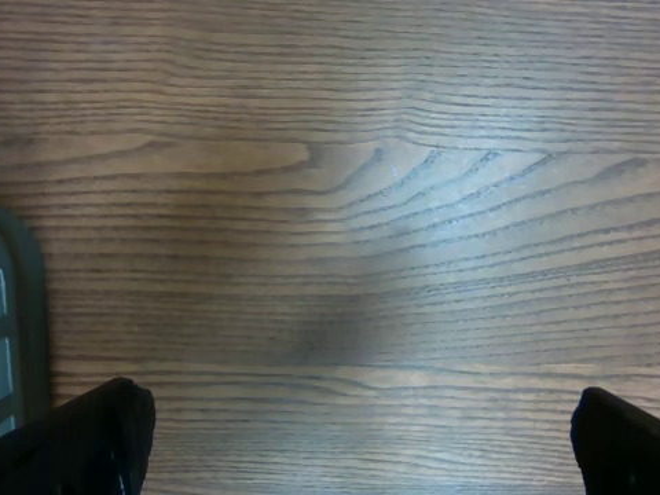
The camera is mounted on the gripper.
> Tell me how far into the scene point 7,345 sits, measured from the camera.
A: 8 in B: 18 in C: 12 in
A
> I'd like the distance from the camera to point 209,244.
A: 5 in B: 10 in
B
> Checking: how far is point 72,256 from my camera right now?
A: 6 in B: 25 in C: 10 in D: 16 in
C
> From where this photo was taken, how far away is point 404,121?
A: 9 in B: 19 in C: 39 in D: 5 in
A
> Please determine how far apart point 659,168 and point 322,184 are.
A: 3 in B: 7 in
B
